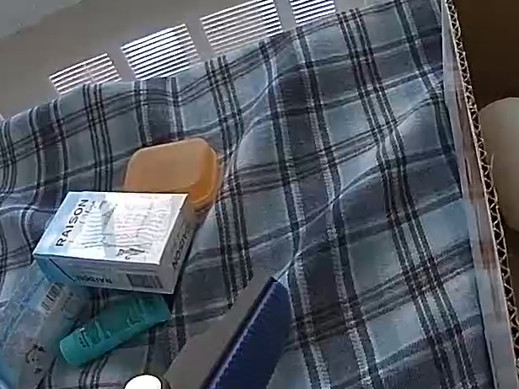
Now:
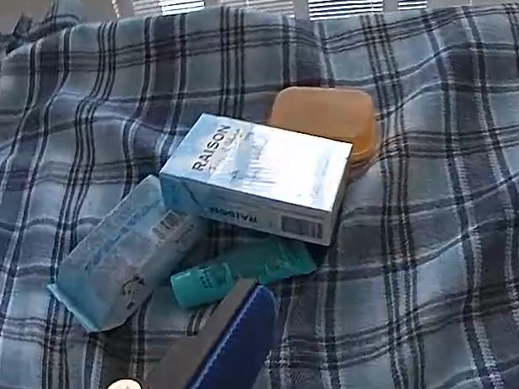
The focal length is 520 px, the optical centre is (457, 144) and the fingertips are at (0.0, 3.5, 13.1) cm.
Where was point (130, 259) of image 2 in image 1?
[28, 332]
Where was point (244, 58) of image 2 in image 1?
[108, 129]
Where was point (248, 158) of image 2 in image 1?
[98, 227]
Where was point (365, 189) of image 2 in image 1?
[204, 233]
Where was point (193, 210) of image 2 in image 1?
[66, 280]
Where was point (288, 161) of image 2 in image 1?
[127, 223]
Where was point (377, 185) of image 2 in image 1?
[214, 228]
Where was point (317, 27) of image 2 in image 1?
[170, 83]
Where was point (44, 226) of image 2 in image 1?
out of view
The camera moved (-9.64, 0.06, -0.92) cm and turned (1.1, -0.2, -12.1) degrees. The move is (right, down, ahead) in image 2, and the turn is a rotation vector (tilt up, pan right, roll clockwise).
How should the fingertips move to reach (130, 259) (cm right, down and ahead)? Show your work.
In image 1: (28, 332)
Lens distortion: too large to triangulate
Estimated depth ≈ 20.4 cm
Right of the camera ≈ -15.3 cm
Down from the camera ≈ 5.4 cm
Offset = (right, down, depth) − fingertips = (-15.3, 5.4, 20.4) − (0.0, 3.5, 13.1) = (-15.3, 1.9, 7.3) cm
Between the fingers? no
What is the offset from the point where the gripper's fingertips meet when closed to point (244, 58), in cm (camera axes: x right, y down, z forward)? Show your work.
In image 1: (108, 129)
Lens distortion: too large to triangulate
Estimated depth ≈ 31.1 cm
Right of the camera ≈ -13.7 cm
Down from the camera ≈ -5.5 cm
Offset = (right, down, depth) − fingertips = (-13.7, -5.5, 31.1) − (0.0, 3.5, 13.1) = (-13.7, -9.0, 18.0) cm
Between the fingers? no
